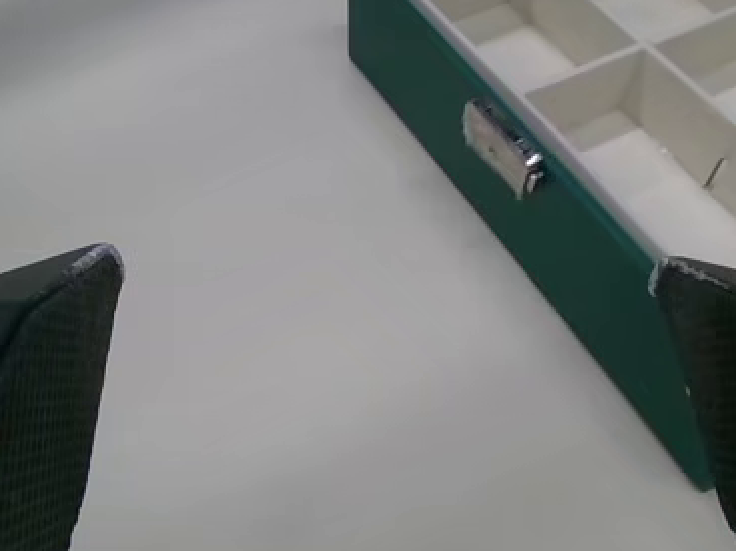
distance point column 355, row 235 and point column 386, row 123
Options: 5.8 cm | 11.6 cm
5.8 cm
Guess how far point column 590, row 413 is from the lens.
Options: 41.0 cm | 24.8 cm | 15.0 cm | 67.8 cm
24.8 cm
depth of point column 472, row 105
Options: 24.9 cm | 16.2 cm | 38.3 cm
24.9 cm
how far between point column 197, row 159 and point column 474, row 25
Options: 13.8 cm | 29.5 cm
13.8 cm
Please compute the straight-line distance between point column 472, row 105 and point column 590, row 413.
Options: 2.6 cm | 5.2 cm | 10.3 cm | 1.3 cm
10.3 cm
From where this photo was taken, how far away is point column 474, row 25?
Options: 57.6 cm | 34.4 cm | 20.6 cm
34.4 cm
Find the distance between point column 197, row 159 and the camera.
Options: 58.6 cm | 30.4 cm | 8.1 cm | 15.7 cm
30.4 cm
